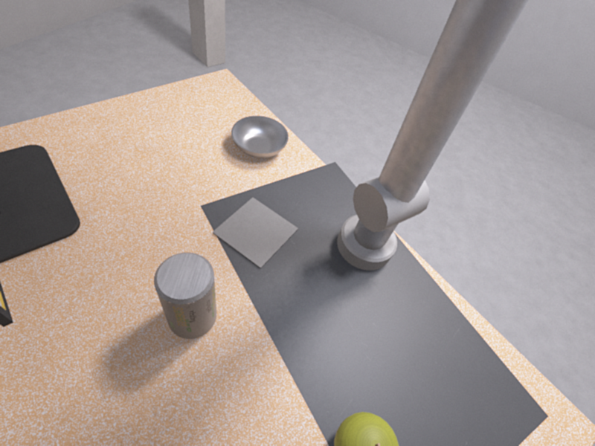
When the bowl at column 259, row 136 and the can at column 187, row 293 are compared by distance to the camera, the closer is the can.
When point column 262, row 111 and point column 28, row 266 are compared by distance to the camera, the closer is point column 28, row 266.
When the tile at column 256, row 232 and point column 1, row 121 are compared by distance to the camera, the closer is the tile at column 256, row 232.
When point column 588, row 152 and point column 512, row 212 are compared by distance to the camera, the closer is point column 512, row 212.
When point column 423, row 153 and point column 584, row 183 are compared by distance to the camera, the closer is point column 423, row 153.
